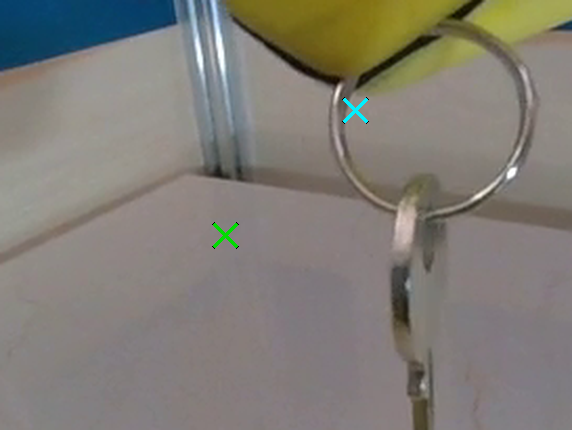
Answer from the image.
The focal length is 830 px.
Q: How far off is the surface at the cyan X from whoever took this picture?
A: approximately 0.745 meters
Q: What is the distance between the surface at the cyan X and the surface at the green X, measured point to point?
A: approximately 0.187 meters
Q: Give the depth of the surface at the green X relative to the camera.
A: approximately 0.638 meters
